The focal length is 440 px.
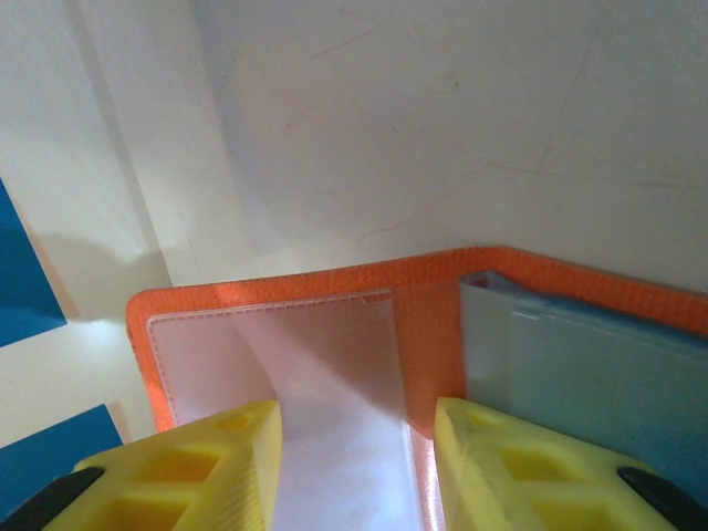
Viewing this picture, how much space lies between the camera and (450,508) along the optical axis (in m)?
0.082

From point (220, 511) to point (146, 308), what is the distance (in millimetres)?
47

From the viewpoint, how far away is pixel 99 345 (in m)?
0.556

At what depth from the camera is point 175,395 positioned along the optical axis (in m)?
0.095

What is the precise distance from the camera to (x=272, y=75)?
5.28 inches

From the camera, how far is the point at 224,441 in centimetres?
7.2

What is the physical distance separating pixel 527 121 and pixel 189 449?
0.076 metres

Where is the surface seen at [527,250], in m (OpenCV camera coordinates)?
(0.031, -0.003, 0.076)

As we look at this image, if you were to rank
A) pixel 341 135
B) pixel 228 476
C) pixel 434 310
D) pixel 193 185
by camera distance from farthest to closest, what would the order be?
pixel 193 185, pixel 341 135, pixel 434 310, pixel 228 476

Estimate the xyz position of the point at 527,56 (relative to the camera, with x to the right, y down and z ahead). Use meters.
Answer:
(0.026, -0.031, 0.064)

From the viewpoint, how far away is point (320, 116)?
4.67 inches

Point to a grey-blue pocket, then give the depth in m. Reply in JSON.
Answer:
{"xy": [575, 365], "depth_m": 0.067}

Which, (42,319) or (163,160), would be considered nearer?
(163,160)

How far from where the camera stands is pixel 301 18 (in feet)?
0.363

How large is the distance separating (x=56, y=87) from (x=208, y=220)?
356mm

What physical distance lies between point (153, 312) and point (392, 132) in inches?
2.51

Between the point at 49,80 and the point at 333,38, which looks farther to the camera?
the point at 49,80

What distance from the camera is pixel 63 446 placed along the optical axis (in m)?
0.555
